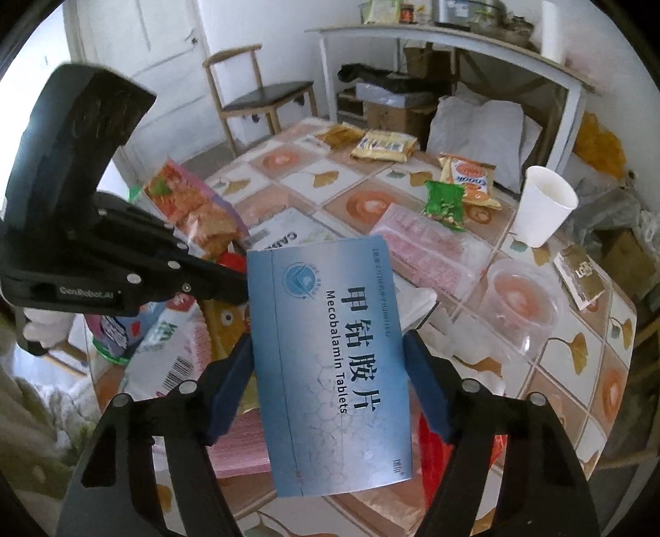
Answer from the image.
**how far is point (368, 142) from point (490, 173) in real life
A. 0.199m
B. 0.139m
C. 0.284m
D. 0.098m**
A.

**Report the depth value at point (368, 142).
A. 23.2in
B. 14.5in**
B.

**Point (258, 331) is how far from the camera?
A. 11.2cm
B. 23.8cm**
A.

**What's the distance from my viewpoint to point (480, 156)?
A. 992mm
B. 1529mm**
A.

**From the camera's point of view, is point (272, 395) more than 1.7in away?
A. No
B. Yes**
B.

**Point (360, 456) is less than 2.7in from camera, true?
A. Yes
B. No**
B.

